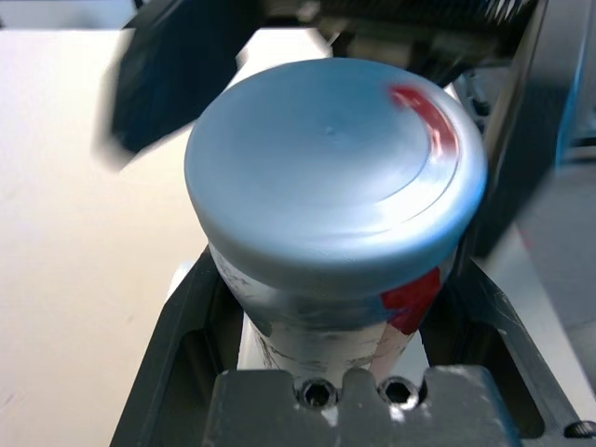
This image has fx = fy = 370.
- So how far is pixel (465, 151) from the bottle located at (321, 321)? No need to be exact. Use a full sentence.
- In the real scene, pixel (465, 151) and the bottle located at (321, 321) are separated by 0.04 meters, point to point.
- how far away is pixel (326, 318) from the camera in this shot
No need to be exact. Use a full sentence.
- The camera is separated from pixel (326, 318) by 0.07 meters.
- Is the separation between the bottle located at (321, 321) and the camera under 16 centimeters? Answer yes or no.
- Yes
